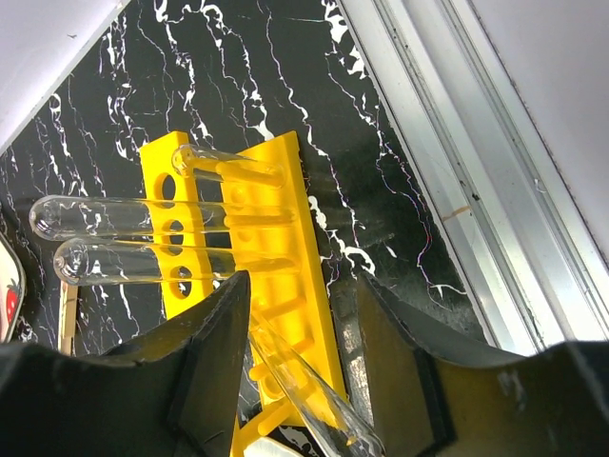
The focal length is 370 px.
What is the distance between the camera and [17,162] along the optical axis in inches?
21.09

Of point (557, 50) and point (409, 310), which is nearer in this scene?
point (409, 310)

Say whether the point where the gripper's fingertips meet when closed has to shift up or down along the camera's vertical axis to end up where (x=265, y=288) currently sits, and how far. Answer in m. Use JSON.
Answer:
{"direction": "down", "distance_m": 0.025}

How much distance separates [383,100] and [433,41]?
0.065 m

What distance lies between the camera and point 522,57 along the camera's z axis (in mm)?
264

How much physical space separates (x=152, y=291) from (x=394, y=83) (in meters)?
0.314

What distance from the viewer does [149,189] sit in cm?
25.5

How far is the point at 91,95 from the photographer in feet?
1.443

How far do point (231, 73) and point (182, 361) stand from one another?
315mm

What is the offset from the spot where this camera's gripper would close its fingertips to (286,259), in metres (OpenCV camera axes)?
(-0.014, 0.001, 0.135)

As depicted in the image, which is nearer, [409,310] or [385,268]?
[409,310]

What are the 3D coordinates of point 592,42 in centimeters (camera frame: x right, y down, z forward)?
(18.9, -12.6, 24.5)

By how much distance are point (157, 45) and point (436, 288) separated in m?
0.358

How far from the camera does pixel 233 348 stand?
0.361ft

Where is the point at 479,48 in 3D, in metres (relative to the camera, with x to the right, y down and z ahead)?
(0.129, -0.139, 0.278)

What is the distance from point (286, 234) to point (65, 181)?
356 millimetres

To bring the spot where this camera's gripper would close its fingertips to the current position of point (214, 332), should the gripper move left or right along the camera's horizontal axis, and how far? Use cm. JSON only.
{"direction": "left", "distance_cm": 2.1}

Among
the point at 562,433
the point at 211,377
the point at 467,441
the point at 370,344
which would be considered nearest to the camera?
the point at 562,433

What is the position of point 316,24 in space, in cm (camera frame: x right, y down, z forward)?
(0.6, -16.3, 29.0)

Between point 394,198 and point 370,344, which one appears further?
point 394,198

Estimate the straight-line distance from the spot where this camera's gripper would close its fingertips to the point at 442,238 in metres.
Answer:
0.138

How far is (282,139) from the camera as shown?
292mm

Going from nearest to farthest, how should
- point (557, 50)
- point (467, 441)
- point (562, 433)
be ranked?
1. point (562, 433)
2. point (467, 441)
3. point (557, 50)

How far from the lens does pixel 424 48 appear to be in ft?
0.892

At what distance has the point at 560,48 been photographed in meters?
0.254

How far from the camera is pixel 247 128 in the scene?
32.7 centimetres

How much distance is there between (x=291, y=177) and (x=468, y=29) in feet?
0.576
